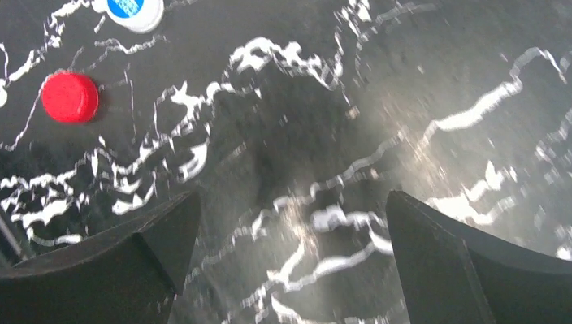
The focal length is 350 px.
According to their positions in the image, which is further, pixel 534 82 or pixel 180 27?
pixel 180 27

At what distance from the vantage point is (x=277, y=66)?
20.6 centimetres

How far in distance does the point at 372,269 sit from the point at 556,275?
0.163 metres

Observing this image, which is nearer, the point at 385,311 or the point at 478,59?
the point at 478,59

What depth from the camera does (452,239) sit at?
0.088m

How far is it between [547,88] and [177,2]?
0.216 m

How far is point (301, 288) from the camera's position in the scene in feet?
0.712

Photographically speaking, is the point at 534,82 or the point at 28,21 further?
the point at 28,21

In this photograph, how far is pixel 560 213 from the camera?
0.187 metres

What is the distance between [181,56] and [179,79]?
0.047 feet

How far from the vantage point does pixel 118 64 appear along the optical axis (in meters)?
0.224

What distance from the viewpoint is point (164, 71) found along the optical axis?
0.219m

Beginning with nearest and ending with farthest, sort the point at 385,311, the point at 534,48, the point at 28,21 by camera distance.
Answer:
1. the point at 534,48
2. the point at 385,311
3. the point at 28,21

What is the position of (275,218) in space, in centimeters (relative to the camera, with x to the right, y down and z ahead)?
(-0.7, 3.4, 21.6)

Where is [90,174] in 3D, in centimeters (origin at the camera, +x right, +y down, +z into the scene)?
(-12.9, 0.8, 23.5)

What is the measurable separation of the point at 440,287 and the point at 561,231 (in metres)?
0.145

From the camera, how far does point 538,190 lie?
7.37 inches

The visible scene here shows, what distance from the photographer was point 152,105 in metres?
0.223

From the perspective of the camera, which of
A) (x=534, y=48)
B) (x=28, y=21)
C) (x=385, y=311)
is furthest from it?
(x=28, y=21)

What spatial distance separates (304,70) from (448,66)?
3.15 inches

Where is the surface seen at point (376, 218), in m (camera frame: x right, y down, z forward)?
(0.053, 0.033, 0.205)

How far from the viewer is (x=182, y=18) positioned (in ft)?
0.700

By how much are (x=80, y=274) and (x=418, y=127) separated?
0.574 feet
